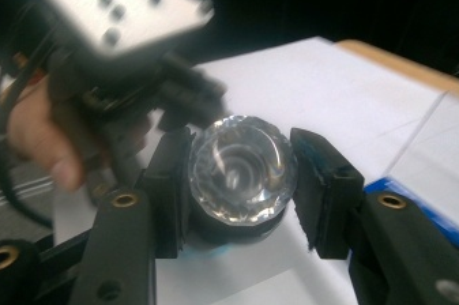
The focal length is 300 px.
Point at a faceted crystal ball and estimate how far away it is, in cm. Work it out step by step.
Position in the image: (243, 161)
Endpoints: (242, 116), (242, 225)
Apparent span = 225 − 116 = 109 px
Real span ≈ 3.2 cm
Distance from the camera = focal length × real span ÷ apparent span = 300 × 3.2 ÷ 109 = 8.8 cm
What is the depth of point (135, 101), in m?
0.169
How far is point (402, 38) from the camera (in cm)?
126.9
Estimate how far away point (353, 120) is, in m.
0.357
